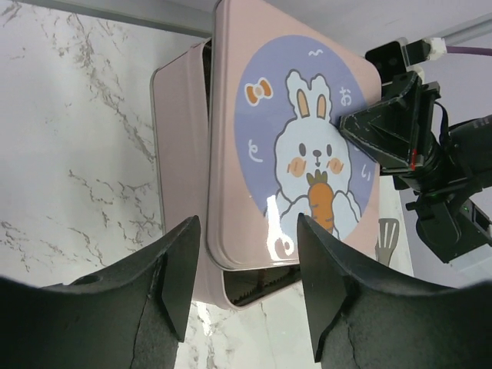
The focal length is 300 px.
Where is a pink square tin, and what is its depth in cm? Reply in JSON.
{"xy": [254, 154], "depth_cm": 18.6}
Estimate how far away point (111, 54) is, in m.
0.203
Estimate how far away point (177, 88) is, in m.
0.201
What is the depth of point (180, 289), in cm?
10.7
